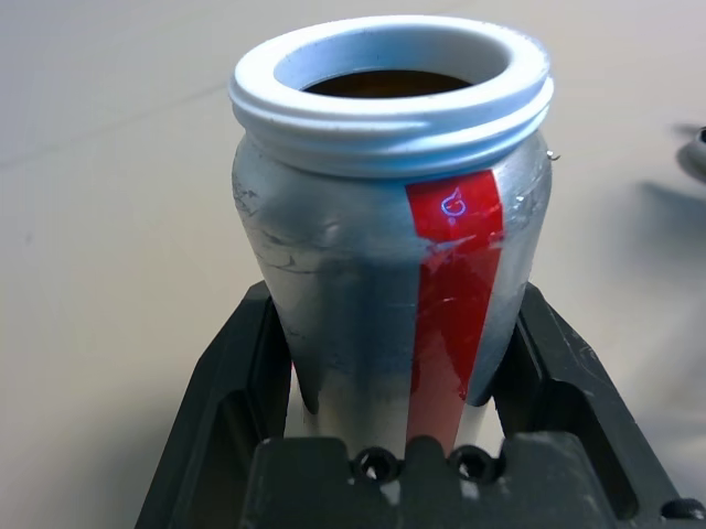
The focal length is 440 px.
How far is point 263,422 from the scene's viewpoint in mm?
81

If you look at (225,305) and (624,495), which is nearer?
(624,495)

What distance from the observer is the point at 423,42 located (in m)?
0.081

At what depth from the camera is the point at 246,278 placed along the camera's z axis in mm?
208

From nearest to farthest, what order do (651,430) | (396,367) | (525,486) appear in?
(525,486)
(396,367)
(651,430)

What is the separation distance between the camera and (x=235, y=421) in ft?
0.251

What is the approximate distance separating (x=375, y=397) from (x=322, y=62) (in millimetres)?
64

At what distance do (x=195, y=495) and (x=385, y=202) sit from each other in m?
0.050

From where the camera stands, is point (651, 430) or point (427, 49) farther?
point (651, 430)

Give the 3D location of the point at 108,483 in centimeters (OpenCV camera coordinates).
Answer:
(-8.4, 7.4, 14.8)

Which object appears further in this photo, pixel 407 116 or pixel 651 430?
pixel 651 430

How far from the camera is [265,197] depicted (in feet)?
0.224

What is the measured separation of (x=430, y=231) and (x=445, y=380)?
0.033 meters

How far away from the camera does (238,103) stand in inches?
2.56

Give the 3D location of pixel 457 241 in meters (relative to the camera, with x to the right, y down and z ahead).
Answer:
(0.015, -0.004, 0.062)

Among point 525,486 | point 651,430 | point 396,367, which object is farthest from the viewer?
point 651,430

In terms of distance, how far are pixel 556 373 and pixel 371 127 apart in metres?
0.053

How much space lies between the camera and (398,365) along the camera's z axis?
7.6 centimetres

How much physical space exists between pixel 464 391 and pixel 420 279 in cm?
3.4

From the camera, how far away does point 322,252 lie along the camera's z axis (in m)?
0.066

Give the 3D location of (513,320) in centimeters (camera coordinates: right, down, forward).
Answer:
(3.0, 1.0, 8.3)

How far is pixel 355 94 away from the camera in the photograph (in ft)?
0.286
